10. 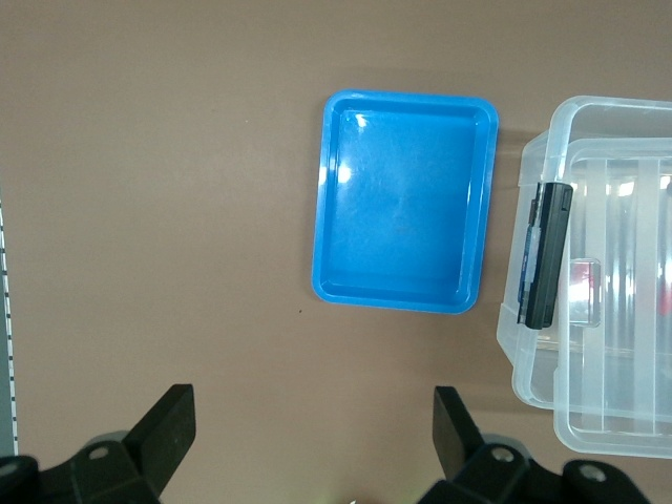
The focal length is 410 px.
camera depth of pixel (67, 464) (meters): 0.107
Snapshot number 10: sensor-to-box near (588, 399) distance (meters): 0.530
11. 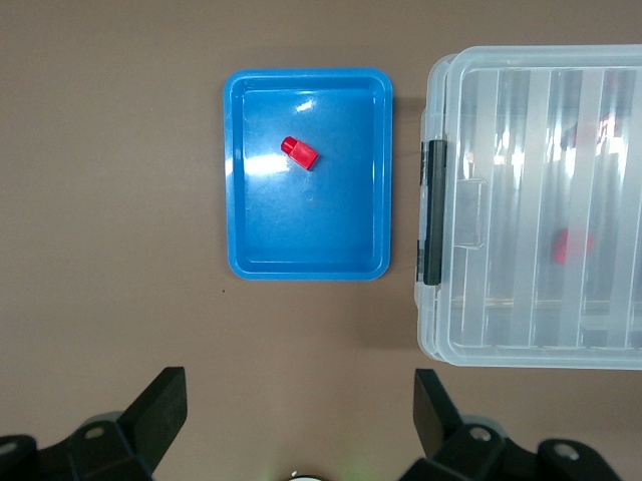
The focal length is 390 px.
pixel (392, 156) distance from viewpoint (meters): 0.639
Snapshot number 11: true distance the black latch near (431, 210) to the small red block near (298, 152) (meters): 0.241
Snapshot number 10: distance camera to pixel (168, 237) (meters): 0.690
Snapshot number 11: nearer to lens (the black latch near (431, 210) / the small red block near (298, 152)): black latch
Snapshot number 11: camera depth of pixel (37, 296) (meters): 0.682
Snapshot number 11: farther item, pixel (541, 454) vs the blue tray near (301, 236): blue tray near (301, 236)
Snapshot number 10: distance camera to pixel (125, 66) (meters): 0.658
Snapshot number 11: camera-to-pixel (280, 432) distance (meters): 0.709
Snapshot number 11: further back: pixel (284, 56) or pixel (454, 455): pixel (284, 56)
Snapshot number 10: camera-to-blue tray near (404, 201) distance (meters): 0.659
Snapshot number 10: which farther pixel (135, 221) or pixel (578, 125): pixel (135, 221)
